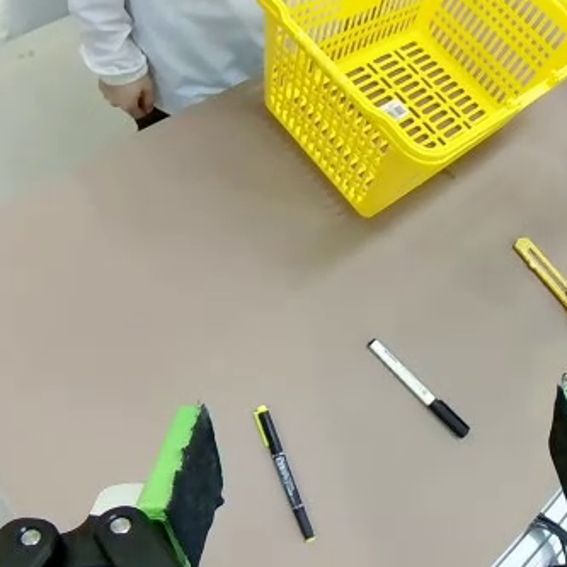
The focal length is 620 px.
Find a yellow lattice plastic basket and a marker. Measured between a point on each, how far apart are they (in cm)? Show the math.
Yellow lattice plastic basket: pixel (411, 38), depth ≈ 83.1 cm
Marker: pixel (440, 409), depth ≈ 59.7 cm
Offset in the image plane ≈ 44.4 cm
Depth offset = 83.1 − 59.7 = 23.4 cm
Distance = √(offset in the image plane² + depth offset²) = √(44.4² + 23.4²) = 50.2 cm
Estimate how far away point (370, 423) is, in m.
0.58
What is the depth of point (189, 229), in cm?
62.4
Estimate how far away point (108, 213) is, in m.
0.61
